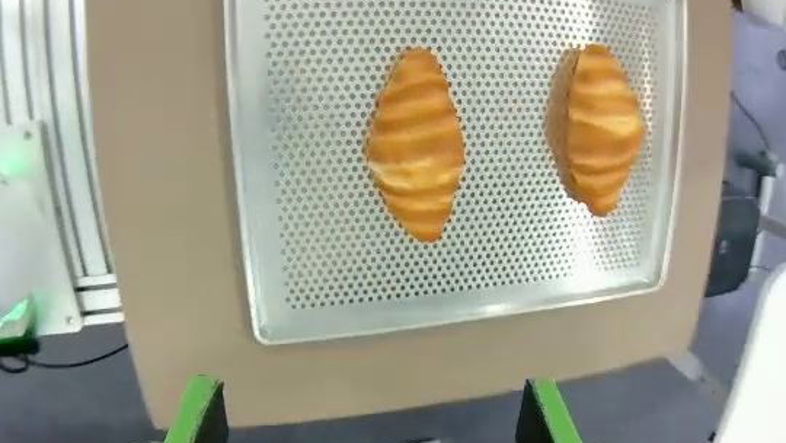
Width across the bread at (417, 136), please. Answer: About 71 millimeters
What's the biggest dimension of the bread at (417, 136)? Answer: About 119 millimeters
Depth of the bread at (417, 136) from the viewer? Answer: About 363 millimeters
